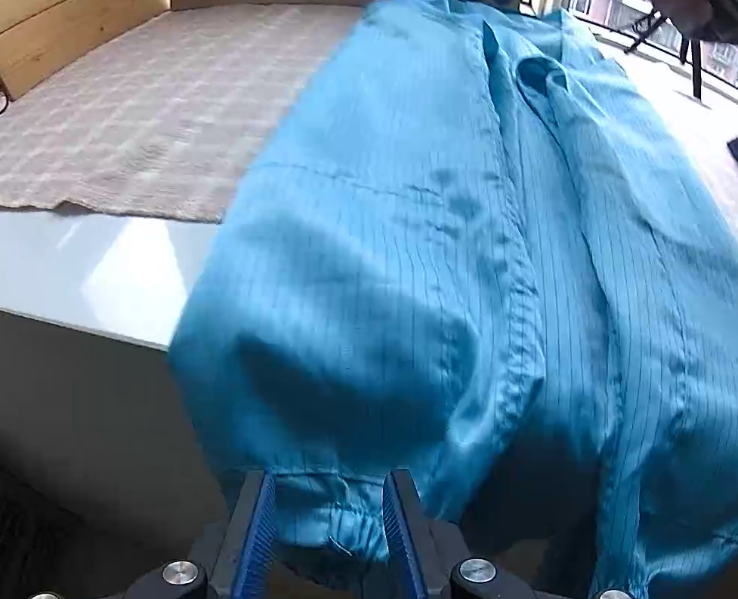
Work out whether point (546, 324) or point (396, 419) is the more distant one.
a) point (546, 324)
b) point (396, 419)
a)
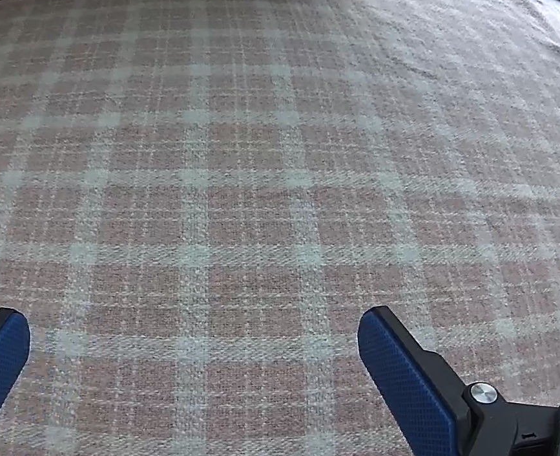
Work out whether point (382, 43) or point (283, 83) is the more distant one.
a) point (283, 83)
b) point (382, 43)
b)
